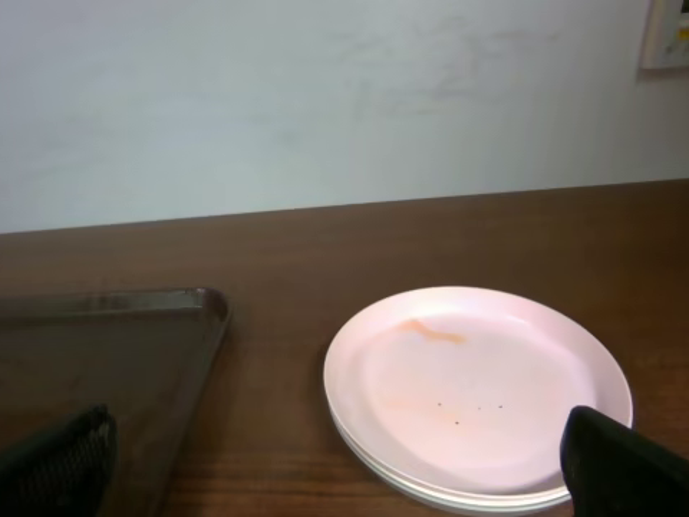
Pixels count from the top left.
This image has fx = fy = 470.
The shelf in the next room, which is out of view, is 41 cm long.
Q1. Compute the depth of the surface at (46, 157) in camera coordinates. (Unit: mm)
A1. 600 mm.

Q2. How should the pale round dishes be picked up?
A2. Grip the rim and keep them level.

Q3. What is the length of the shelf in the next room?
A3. 41 cm

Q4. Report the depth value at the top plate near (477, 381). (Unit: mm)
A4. 316 mm.

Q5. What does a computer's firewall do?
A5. Filters network traffic to block unwanted connections.

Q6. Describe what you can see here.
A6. A robot gripper's dark fingers are in front of a brown table holding a small stack of pinkish-white plates and a dark tray, with a pale wall behind.

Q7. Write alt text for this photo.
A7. Stacked pale plates and a dark tray sit on a brown wooden table against a light wall.

